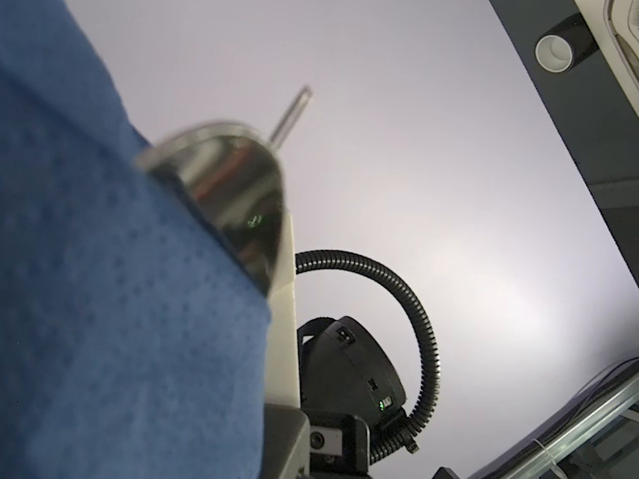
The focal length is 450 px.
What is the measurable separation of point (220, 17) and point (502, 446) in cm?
77.8

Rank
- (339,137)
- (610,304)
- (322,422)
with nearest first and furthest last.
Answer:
1. (322,422)
2. (339,137)
3. (610,304)

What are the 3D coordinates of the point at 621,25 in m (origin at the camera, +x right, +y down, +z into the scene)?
(1.045, -0.723, 1.969)

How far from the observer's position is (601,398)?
33.90 inches

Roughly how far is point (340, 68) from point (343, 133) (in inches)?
3.66

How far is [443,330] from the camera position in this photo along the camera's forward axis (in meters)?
0.79

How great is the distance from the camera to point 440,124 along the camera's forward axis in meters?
0.78

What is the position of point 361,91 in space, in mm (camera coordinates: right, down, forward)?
(56, -212, 734)

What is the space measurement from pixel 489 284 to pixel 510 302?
0.150ft

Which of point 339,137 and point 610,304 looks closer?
point 339,137

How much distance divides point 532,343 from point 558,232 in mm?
172

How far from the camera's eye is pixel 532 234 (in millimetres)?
830

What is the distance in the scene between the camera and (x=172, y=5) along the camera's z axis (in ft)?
2.09

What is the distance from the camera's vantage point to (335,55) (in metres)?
0.72

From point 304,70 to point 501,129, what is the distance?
1.074 ft

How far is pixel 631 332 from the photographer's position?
2.930 feet

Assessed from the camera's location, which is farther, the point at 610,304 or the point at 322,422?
the point at 610,304

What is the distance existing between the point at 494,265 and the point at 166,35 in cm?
61.1

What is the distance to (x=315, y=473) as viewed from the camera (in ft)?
0.60

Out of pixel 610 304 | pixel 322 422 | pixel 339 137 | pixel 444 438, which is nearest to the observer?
pixel 322 422

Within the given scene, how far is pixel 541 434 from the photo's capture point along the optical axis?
0.84 m

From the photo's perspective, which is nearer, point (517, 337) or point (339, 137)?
point (339, 137)

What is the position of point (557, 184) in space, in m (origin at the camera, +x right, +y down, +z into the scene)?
(0.361, -0.083, 0.841)
